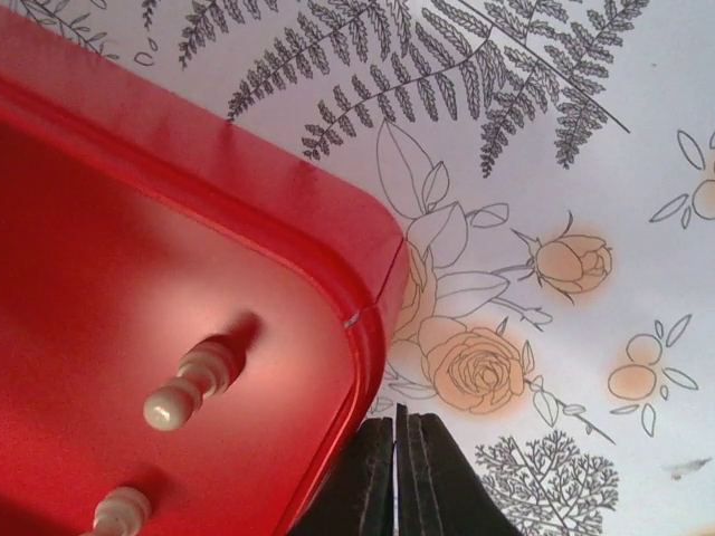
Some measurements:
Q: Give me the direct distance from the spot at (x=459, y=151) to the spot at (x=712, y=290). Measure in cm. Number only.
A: 7.5
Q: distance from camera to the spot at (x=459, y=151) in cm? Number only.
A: 11.8
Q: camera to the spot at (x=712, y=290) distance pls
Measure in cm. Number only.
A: 11.6
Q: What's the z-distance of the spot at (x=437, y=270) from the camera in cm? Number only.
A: 12.8
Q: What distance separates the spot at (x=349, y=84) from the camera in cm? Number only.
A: 11.9
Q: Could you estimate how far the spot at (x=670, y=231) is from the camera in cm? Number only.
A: 11.4
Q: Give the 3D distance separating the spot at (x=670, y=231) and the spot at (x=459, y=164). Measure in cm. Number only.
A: 5.6
